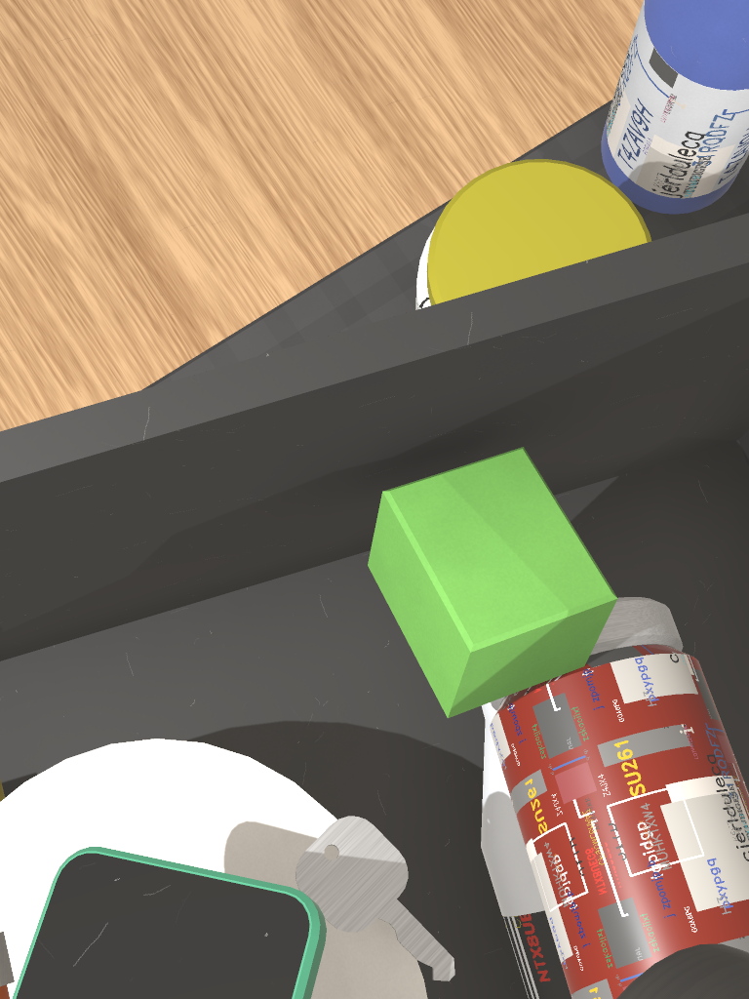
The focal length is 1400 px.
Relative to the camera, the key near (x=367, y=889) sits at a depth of 37.1 centimeters.
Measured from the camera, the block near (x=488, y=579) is 36.1 centimeters away.
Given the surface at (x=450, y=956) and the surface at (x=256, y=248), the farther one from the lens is the surface at (x=256, y=248).
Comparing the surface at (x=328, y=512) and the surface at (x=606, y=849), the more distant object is the surface at (x=328, y=512).
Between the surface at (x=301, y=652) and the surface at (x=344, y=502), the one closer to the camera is the surface at (x=344, y=502).
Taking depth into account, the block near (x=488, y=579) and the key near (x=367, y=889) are 8.8 centimeters apart.
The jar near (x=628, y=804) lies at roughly 37.6 centimeters from the camera.
